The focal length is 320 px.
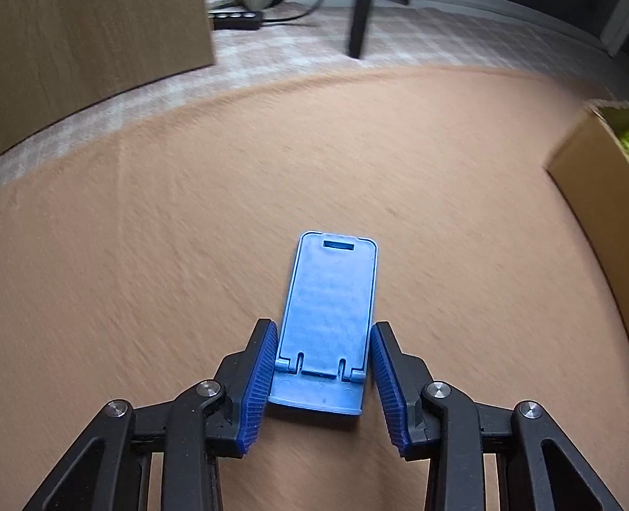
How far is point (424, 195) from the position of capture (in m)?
0.166

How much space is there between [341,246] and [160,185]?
10.6 centimetres

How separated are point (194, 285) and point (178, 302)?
0.011 m

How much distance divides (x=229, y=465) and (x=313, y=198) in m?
0.133

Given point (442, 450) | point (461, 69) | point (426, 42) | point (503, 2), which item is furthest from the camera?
point (503, 2)

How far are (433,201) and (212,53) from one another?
7.86 inches

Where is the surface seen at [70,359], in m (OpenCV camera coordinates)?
(-0.123, 0.054, 0.119)

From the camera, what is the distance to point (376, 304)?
140 millimetres

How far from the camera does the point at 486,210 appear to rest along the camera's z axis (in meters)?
0.165

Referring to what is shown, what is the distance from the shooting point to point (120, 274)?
0.139m

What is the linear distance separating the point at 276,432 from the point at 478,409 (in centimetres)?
8.1

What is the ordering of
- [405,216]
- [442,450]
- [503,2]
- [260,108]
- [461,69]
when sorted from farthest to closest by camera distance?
1. [503,2]
2. [461,69]
3. [260,108]
4. [405,216]
5. [442,450]

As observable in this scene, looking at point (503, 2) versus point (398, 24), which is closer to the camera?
point (398, 24)

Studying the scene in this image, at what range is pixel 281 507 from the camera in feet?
0.335

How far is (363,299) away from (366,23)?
0.225m

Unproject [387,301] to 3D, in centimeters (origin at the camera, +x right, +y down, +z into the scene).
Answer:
(3.3, 2.1, 14.1)

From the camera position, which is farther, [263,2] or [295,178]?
[263,2]

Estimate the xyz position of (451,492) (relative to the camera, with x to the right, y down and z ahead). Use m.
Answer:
(0.026, 0.047, 0.045)

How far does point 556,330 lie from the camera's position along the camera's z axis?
0.137m

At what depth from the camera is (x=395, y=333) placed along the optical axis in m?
0.136

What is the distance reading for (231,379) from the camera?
0.278 ft

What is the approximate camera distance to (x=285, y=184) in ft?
0.538

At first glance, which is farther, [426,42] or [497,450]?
[426,42]
